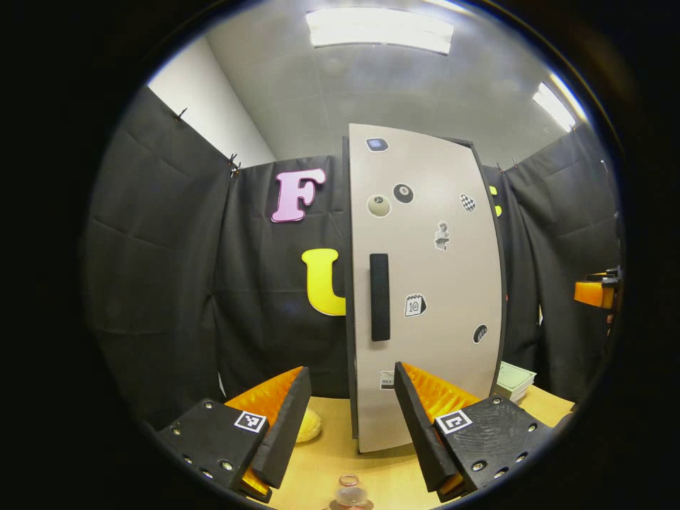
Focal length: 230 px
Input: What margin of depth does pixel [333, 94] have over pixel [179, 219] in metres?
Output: 0.91 m
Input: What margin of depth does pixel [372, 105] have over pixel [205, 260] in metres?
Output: 0.87 m
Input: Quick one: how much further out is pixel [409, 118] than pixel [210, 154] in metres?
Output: 0.87 m
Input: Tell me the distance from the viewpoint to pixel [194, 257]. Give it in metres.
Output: 1.11 m
